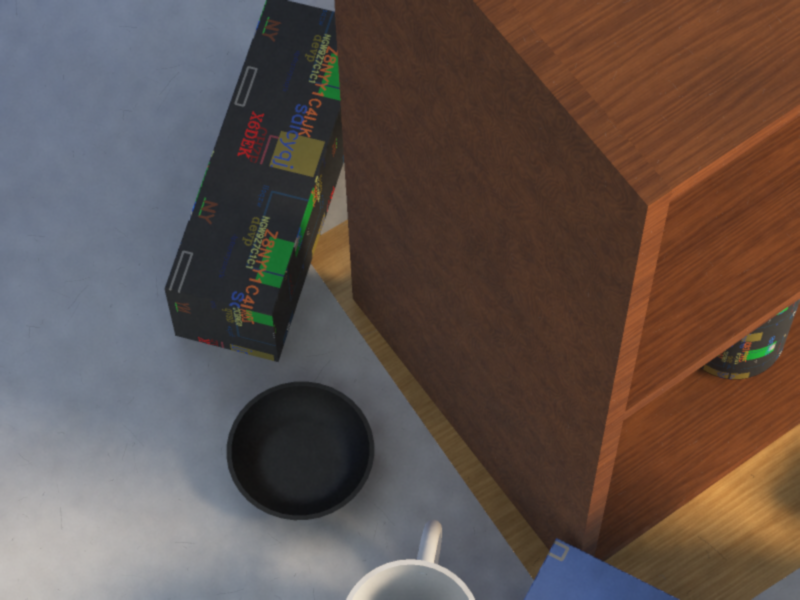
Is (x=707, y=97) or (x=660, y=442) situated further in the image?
(x=660, y=442)

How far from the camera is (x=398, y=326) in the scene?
1.456 meters

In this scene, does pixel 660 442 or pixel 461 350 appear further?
pixel 660 442

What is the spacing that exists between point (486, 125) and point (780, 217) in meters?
0.224

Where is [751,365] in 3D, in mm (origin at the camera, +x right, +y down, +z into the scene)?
(214, 40, 1457)

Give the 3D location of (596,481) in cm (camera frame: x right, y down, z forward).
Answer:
(10.5, 9.7, 127.9)

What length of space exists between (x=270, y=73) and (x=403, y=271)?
200mm

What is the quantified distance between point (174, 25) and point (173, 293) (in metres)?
0.238

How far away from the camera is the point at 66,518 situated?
1.460 metres

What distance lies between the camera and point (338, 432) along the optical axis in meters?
1.476

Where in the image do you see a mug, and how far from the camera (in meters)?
[414,576], 1.372 meters

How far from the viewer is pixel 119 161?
1560 millimetres

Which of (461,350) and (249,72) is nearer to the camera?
(461,350)

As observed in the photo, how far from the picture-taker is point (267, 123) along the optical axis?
1488mm

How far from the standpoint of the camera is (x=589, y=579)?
1366mm

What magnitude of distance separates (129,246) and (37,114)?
11.6cm

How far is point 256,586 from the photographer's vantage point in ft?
4.727

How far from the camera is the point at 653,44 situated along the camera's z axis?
101.0cm
